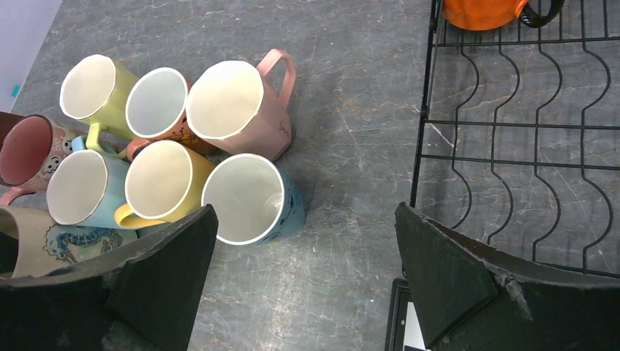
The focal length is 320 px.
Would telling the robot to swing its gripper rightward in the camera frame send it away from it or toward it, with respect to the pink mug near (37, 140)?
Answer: away from it
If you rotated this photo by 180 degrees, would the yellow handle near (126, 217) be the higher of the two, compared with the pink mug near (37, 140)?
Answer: yes
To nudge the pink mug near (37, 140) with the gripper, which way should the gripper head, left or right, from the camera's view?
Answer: left
